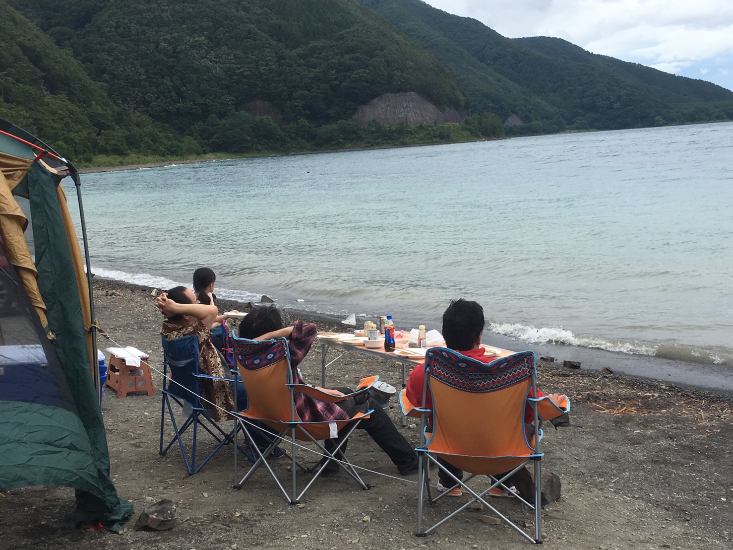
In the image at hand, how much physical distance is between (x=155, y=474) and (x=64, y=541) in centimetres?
98

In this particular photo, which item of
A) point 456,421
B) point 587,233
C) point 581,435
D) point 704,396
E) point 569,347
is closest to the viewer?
point 456,421

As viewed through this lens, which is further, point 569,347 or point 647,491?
point 569,347

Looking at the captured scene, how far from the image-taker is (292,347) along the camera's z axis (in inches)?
163

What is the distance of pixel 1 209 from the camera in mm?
3340

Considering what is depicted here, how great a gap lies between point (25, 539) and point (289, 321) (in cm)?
381

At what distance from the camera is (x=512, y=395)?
330cm

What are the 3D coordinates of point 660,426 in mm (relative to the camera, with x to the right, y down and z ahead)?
(2203, 1136, 5344)

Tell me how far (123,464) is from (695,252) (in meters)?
13.7

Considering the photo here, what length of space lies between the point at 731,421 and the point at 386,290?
764 centimetres

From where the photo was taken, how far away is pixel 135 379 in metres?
6.06

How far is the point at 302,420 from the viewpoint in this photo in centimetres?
390

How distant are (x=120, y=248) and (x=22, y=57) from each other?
69550mm

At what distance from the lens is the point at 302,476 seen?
4250 mm

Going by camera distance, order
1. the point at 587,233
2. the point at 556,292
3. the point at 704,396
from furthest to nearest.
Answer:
the point at 587,233, the point at 556,292, the point at 704,396

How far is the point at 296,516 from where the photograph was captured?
364cm

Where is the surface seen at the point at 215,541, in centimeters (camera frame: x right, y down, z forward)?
(-71, 125, 334)

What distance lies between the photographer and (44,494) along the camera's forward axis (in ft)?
12.7

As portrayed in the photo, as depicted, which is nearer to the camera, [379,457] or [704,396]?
[379,457]

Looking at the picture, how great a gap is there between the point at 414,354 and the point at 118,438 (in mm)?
2153

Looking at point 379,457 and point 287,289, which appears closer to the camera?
point 379,457

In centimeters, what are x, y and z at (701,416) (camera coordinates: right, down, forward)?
(264, 111, 562)

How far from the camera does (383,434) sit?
4164 millimetres
